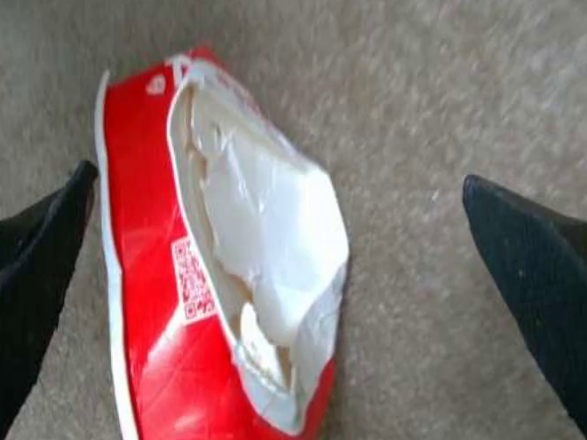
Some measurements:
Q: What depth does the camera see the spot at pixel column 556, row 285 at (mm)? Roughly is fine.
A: approximately 95 millimetres
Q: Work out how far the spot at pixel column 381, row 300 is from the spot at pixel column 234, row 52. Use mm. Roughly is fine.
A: approximately 119 millimetres
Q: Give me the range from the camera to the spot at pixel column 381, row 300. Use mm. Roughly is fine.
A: approximately 196 millimetres
